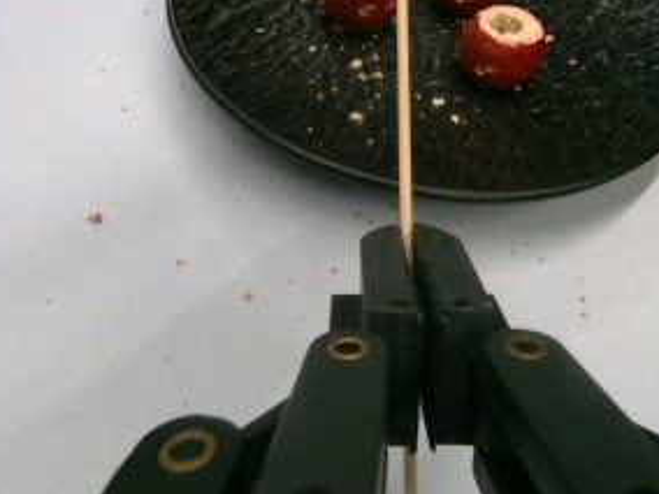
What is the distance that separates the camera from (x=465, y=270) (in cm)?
8.5

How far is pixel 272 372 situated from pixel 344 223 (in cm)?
5.3

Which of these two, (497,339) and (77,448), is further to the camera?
(77,448)

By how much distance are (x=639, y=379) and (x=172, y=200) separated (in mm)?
153

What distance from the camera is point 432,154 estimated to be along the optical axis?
0.162 m

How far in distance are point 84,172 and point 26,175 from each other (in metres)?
0.018

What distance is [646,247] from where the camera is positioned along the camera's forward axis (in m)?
0.166

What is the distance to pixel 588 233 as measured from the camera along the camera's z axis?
0.168 m

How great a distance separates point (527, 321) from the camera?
0.494 ft

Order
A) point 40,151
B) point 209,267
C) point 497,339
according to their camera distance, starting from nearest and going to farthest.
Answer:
point 497,339 → point 209,267 → point 40,151

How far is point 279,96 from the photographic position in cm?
17.0

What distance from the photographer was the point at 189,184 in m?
0.171

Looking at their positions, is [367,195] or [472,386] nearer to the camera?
[472,386]

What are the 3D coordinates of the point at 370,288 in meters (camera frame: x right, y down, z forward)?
(0.007, 0.007, 0.083)

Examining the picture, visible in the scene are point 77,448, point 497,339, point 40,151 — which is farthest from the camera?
point 40,151

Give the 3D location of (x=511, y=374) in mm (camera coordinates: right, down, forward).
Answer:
(24, 16, 64)

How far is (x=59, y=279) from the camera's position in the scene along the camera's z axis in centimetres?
15.2

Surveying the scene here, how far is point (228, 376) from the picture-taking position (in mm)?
139

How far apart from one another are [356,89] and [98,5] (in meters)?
0.122

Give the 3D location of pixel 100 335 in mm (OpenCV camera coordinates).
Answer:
(-64, 25, 144)

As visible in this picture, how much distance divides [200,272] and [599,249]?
5.13 inches

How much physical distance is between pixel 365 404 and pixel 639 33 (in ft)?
0.699

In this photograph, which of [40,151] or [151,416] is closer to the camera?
[151,416]
